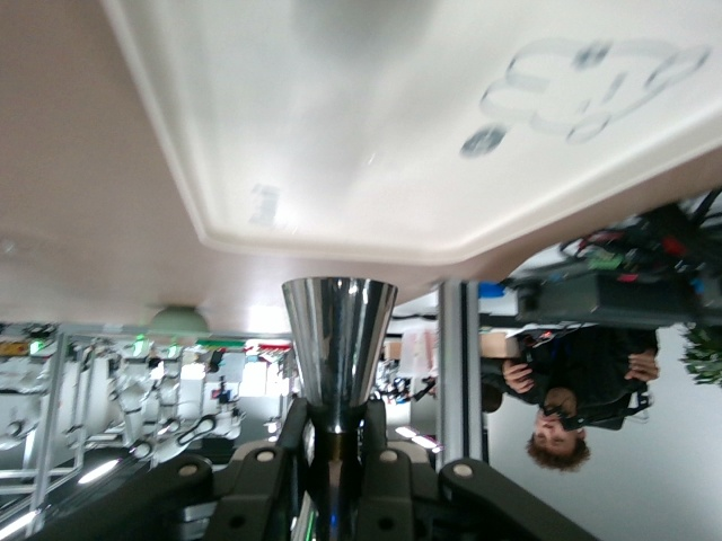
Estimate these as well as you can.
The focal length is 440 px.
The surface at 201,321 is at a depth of 97.7 cm.
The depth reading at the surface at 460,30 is 13.5 cm.
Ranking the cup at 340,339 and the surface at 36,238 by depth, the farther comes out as the surface at 36,238.
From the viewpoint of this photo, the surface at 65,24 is 13.7 cm away.
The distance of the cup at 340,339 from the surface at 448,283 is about 39.7 cm.
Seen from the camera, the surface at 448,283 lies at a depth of 52.4 cm.
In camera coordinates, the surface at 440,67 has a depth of 15.2 cm.
